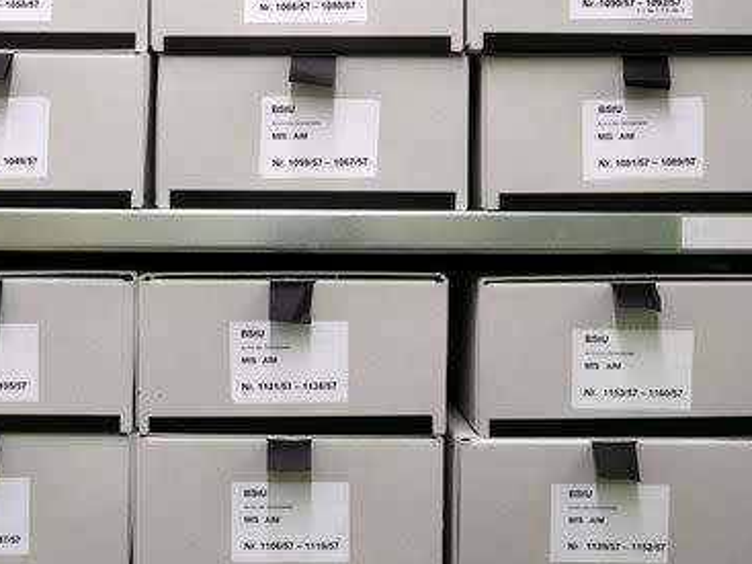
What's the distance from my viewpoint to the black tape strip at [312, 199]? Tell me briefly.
Close to 110.0 cm.
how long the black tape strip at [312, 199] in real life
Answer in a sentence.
It's about 25.0 cm long.
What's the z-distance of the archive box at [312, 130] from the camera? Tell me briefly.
109.7 cm or so.
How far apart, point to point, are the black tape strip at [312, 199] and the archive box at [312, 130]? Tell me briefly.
Roughly 6.1 cm in a straight line.
